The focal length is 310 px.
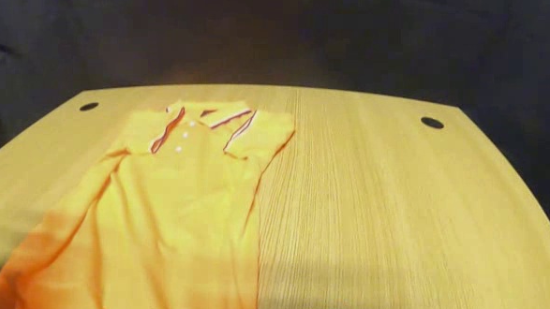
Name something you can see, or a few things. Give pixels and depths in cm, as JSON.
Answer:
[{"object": "tabletop", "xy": [421, 243], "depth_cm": 28.2}]

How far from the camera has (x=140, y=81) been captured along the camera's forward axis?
77.2 centimetres

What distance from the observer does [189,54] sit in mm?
710

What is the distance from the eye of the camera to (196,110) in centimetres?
59.2

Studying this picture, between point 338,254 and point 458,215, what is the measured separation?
17.7 centimetres

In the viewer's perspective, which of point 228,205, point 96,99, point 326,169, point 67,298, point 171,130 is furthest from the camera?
point 96,99

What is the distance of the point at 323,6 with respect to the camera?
59.2 centimetres

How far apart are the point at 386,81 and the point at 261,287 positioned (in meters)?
0.638

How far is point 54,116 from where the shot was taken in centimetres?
63.7

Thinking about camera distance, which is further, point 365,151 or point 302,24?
point 302,24

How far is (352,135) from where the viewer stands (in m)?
0.508

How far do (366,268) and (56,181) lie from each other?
1.452ft

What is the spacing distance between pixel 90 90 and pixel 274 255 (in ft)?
2.753

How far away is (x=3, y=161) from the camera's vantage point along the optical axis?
0.431 meters

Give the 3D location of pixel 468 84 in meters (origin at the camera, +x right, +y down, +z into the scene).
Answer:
(0.504, -0.221, 0.645)

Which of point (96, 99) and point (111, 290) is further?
point (96, 99)

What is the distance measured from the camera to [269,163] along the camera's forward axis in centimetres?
42.1

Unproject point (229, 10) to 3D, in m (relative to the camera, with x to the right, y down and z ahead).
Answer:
(-0.089, -0.383, 0.623)
